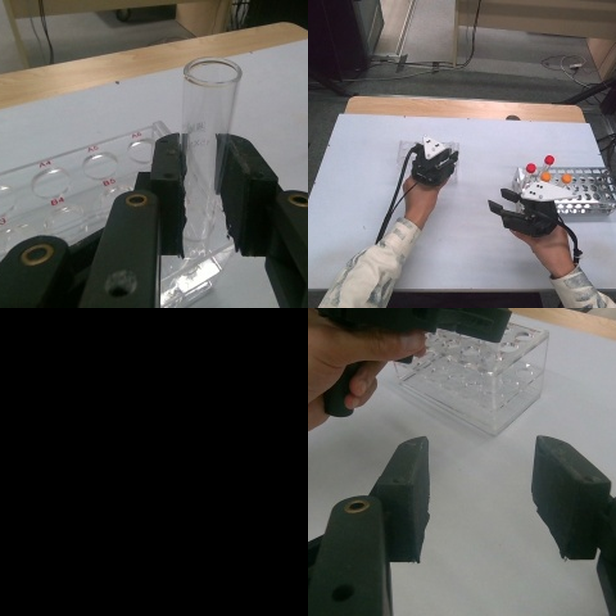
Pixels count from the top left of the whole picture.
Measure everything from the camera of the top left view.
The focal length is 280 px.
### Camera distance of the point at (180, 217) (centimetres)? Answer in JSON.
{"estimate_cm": 8.3}

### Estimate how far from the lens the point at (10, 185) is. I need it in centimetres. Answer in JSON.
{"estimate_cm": 13.1}

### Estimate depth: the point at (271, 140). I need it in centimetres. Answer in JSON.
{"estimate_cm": 26.0}

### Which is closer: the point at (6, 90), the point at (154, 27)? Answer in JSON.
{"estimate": "point at (6, 90)"}

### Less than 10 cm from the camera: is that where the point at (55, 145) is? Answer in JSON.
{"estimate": false}

